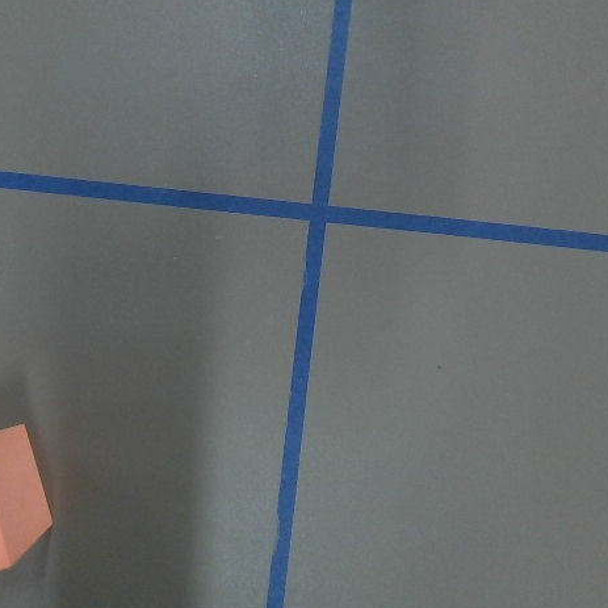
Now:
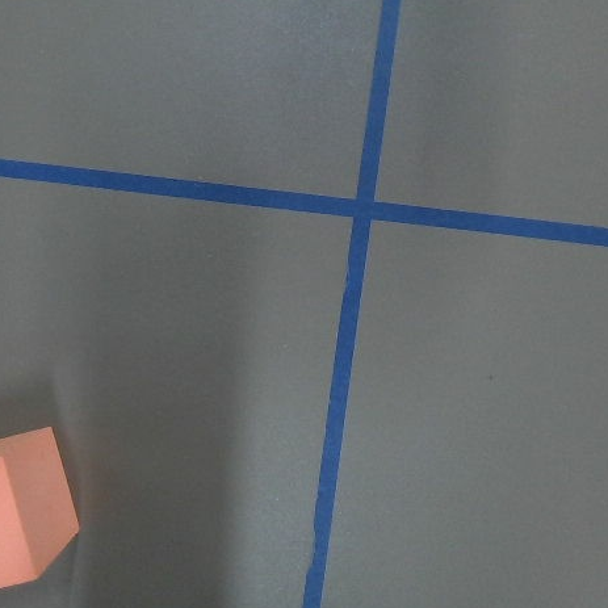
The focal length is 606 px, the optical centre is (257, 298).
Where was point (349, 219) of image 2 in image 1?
[306, 223]
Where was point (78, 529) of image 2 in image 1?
[50, 523]
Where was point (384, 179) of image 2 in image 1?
[337, 185]
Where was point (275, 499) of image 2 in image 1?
[240, 488]
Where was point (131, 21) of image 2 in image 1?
[99, 39]
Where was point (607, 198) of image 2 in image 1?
[541, 201]
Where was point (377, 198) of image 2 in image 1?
[331, 203]
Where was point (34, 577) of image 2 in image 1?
[8, 565]
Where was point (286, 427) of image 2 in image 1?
[250, 419]
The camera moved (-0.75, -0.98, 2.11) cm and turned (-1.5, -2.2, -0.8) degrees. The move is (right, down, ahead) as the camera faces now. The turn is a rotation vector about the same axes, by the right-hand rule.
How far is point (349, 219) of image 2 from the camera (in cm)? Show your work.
In image 1: (306, 223)
Lens distortion: small
Corrected for the turn = (306, 223) rotated by (1.5, 2.2, 0.8) degrees = (331, 207)
Parallax in x = 331 - 349 = -18 px
Pixels from centre = 331 - 257 = 74 px
Depth = (focal length * move right - pixels from centre * move ahead) / parallax = (606 * (-0.75) - 74 * 2.11) / (-18) = (-454.5 - 156.14) / (-18) = -610.64 / (-18) = 33.9 cm
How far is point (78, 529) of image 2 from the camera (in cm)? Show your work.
In image 1: (50, 523)
Lens distortion: small
Corrected for the turn = (50, 523) rotated by (1.5, 2.2, 0.8) degrees = (74, 500)
Parallax in y = 500 - 529 = -29 px
Pixels from centre = 500 - 298 = 202 px
Depth = (focal length * move down - pixels from centre * move ahead) / parallax = (606 * (-0.98) - 202 * 2.11) / (-29) = (-593.88 - 426.22) / (-29) = -1020.1 / (-29) = 35.2 cm
